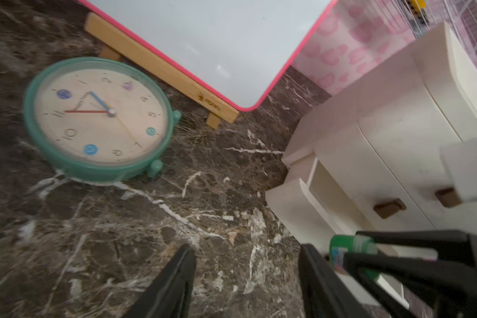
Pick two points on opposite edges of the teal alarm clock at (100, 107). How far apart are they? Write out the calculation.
Real size ≈ 12.3 cm
Edge pixels: (75, 177), (118, 62)
Apparent size = √((118 − 75)² + (177 − 62)²) = 123 px
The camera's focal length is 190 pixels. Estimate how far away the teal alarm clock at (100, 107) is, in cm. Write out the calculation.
Distance = focal length × real size / apparent size = 190 × 12.3 / 123 = 19.0 cm
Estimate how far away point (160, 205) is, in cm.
22.5
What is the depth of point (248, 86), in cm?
26.2
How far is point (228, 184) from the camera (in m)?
0.288
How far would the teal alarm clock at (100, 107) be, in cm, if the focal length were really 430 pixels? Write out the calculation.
Distance = focal length × real size / apparent size = 430 × 12.3 / 123 = 43.0 cm
